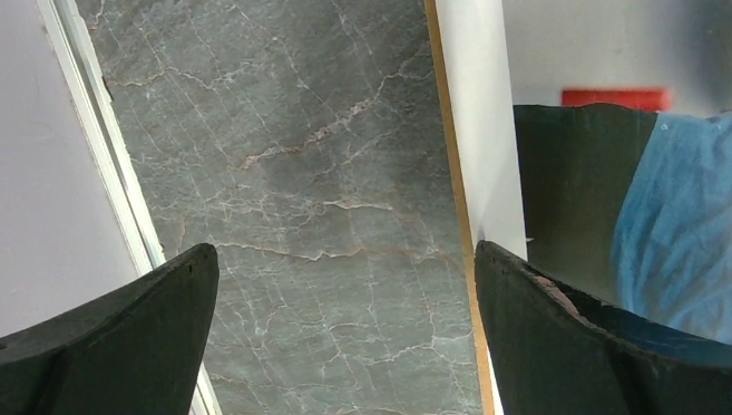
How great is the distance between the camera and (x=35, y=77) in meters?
0.24

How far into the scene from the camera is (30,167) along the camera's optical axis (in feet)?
0.79

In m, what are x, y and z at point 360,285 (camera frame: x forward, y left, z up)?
(0.181, 0.002, -0.029)

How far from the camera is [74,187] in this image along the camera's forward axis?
0.26 meters

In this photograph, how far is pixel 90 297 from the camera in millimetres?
274

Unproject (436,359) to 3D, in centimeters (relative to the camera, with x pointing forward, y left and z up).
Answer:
(18.5, -2.6, -5.7)

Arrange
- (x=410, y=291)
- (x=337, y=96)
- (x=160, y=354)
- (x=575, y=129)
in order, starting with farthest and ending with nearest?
(x=410, y=291), (x=337, y=96), (x=575, y=129), (x=160, y=354)

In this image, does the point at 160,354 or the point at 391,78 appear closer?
the point at 160,354

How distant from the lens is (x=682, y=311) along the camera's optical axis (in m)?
0.14

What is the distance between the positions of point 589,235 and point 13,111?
262 millimetres

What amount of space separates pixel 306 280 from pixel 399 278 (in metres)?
0.04

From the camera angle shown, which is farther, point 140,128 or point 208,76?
point 140,128

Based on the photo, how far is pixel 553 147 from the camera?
0.13m

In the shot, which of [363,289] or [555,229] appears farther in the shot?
[363,289]

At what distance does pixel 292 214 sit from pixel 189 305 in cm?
6.3

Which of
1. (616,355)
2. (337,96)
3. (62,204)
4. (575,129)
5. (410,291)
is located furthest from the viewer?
(62,204)

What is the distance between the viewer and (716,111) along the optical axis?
11.5cm

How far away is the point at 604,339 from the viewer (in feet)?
0.26

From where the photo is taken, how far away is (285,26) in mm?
145

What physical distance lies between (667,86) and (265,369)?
0.631 ft

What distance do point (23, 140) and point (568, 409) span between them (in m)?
0.27

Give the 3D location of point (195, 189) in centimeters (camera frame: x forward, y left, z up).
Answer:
(18.9, 6.8, 0.7)

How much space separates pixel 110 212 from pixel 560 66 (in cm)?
26.0
